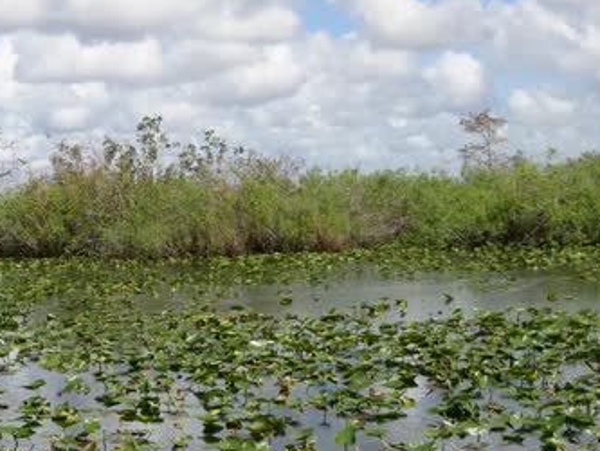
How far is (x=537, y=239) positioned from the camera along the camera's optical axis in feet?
85.3

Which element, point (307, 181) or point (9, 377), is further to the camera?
point (307, 181)

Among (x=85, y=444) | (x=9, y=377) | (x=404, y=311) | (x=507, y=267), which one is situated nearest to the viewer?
(x=85, y=444)

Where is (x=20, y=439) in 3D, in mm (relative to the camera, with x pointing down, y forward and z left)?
(1464, 7378, 1904)

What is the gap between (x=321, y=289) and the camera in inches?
666

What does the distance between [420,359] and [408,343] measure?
0.81 m

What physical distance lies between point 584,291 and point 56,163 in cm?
1551

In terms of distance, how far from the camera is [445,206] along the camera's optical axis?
87.0ft

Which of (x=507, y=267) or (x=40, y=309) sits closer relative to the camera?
(x=40, y=309)

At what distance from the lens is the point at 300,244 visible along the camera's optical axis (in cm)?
2514

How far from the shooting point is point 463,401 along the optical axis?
321 inches

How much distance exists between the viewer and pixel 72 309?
14933mm

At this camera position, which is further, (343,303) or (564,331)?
(343,303)

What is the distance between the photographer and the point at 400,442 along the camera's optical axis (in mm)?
7055

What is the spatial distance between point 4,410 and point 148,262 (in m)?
15.3

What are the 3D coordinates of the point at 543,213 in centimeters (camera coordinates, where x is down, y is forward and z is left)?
(-28, 2566, -540)

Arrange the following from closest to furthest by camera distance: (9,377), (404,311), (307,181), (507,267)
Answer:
(9,377) → (404,311) → (507,267) → (307,181)

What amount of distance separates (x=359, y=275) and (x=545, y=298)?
499 centimetres

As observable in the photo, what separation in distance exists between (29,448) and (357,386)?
2.83 meters

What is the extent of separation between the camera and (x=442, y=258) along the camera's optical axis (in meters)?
22.6

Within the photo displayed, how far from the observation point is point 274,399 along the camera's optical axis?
843cm

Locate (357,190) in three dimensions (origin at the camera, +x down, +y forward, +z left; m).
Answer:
(-0.85, 26.65, -1.34)

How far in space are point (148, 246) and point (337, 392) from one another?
16420 millimetres
